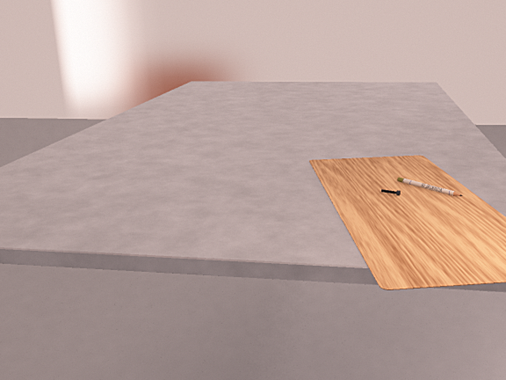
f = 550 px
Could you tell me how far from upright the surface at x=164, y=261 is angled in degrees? 2
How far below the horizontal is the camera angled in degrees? 19
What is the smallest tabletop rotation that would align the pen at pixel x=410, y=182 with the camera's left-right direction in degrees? 50
